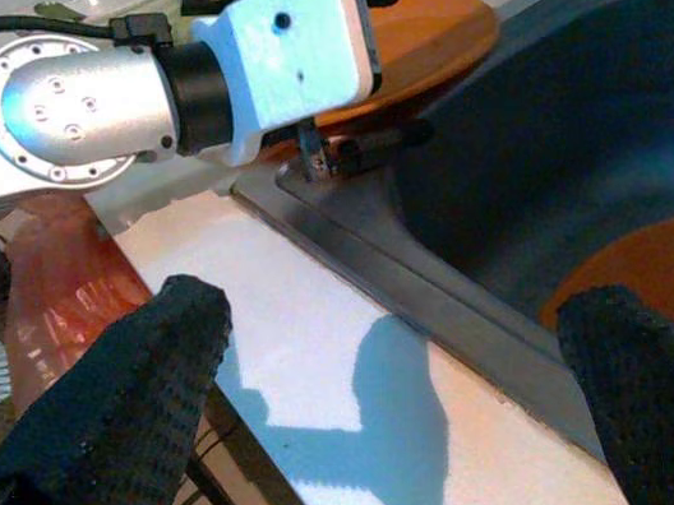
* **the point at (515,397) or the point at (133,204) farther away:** the point at (133,204)
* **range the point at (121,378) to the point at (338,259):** 6.8 inches
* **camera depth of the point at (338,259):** 9.3 inches
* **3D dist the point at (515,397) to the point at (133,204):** 10.6 inches
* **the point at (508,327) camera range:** 7.2 inches
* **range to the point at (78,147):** 8.3 inches
